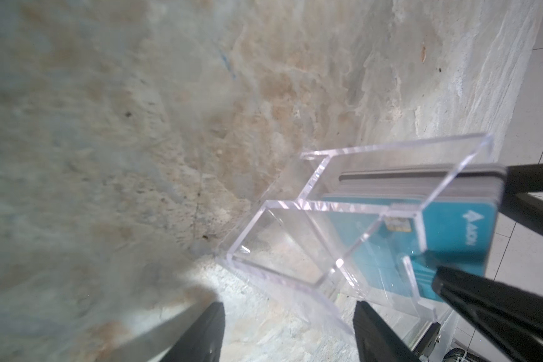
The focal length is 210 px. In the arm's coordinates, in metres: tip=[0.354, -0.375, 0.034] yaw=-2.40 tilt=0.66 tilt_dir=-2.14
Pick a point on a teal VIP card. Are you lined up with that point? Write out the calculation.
Teal VIP card: pixel (459, 223)
Where the gripper would land if lowered vertically: (260, 282)
Offset right in the image ≈ 0.043 m
Offset up in the image ≈ 0.045 m
Image right, in the arm's axes = (cos(yaw), sin(yaw)) = (cos(-2.40), sin(-2.40)) = (-0.737, -0.675)
Image up, in the arm's axes = (-sin(yaw), cos(yaw)) = (0.675, -0.737)
Move = offset right × image right + offset up × image up = 0.043 × (-0.737, -0.675) + 0.045 × (0.675, -0.737) = (-0.001, -0.062) m
Target = tip + move = (0.354, -0.375) + (-0.001, -0.062) = (0.353, -0.437) m
Length of the move = √((-0.001)² + (-0.062)²) = 0.062 m
Lined up (within 0.02 m)? 0.062 ≥ 0.02, so no
